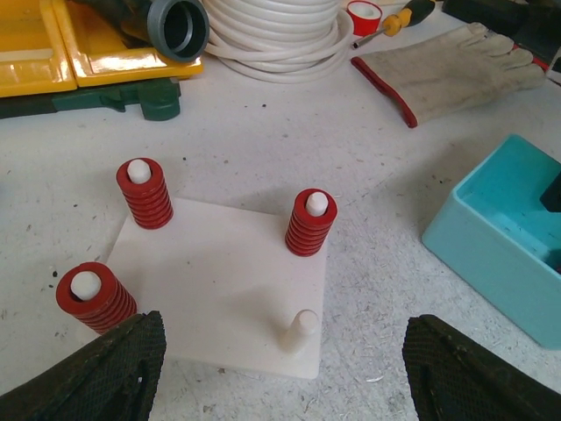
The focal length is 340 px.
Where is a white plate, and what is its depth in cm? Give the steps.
Pixel: (219, 281)
Edge pixels: (204, 362), (231, 208)
Apparent size = sqrt((231 - 204)^2 + (362 - 208)^2) = 156 px
Physical size ≈ 11.8 cm
Distance = focal length * physical size / apparent size = 340 * 11.8 / 156 = 25.7 cm
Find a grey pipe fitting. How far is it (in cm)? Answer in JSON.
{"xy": [180, 26], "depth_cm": 31.8}
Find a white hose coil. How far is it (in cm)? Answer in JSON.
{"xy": [272, 34], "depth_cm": 36.0}
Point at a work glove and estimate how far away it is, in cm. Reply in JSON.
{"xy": [446, 60], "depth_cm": 43.7}
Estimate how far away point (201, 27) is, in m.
0.320
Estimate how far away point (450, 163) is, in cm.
36.4
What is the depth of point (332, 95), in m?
0.400
